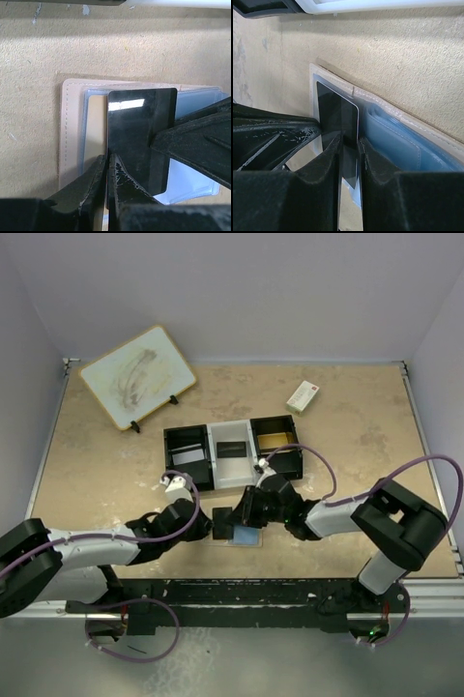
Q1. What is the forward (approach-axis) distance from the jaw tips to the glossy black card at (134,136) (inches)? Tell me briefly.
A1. Something like 0.8 in.

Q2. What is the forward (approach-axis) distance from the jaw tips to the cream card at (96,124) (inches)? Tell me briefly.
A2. Something like 0.8 in.

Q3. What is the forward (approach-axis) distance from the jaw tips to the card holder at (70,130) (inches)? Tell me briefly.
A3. Something like 0.5 in.

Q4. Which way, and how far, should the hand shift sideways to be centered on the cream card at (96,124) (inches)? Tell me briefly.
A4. About 0.3 in to the left.

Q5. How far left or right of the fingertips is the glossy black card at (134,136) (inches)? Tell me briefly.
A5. 0.7 in to the right.

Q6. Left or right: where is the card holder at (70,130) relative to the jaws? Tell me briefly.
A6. Left, that's it.

